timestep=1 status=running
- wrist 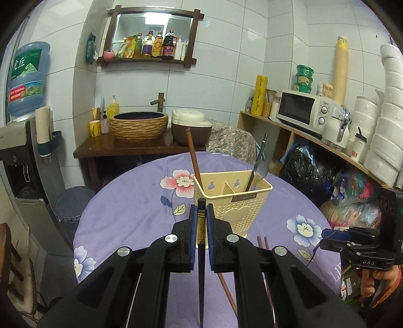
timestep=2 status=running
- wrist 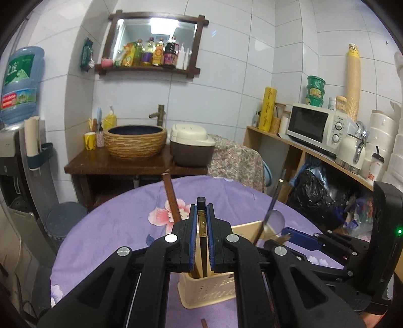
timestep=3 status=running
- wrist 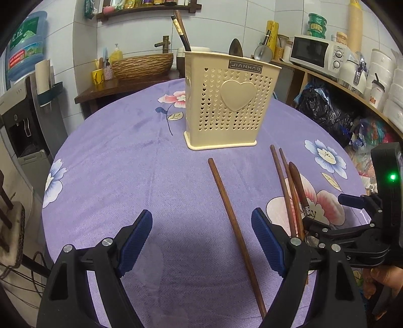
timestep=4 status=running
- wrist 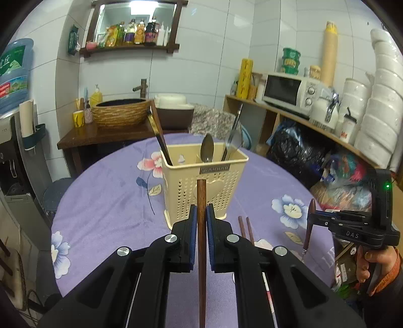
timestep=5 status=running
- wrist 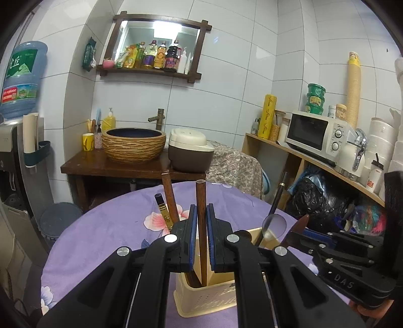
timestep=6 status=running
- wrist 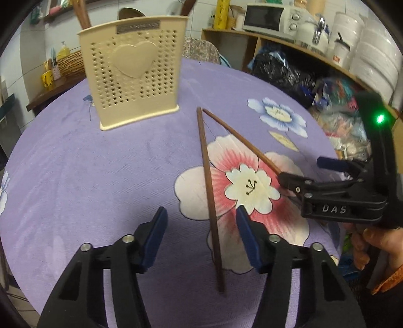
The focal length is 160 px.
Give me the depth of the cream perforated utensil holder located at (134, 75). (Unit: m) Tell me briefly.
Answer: It's roughly 0.158 meters from the lens.
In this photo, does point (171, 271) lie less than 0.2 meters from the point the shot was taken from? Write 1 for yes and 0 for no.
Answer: 1
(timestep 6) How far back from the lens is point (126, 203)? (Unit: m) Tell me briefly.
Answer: Somewhere near 0.129 meters.
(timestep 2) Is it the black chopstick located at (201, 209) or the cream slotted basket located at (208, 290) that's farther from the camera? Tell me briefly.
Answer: The cream slotted basket, I'd say.
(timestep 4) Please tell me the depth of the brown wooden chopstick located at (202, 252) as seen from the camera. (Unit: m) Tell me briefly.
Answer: I'd say 0.109 meters.
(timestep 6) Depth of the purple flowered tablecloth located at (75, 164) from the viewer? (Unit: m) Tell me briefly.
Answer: 0.146 meters or so.
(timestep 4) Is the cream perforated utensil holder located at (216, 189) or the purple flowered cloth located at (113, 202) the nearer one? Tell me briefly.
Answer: The cream perforated utensil holder.
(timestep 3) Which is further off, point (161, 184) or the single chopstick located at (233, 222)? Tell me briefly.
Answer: Looks like point (161, 184).
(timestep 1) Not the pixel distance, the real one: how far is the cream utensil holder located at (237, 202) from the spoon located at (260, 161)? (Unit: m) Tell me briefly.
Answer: That's roughly 0.105 meters.
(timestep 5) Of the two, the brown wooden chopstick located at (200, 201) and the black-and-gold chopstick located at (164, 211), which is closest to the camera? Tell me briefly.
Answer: The brown wooden chopstick.
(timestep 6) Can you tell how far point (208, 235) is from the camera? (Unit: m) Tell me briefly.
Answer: 0.120 meters.
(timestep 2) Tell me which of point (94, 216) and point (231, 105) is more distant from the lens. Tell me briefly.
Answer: It's point (231, 105).
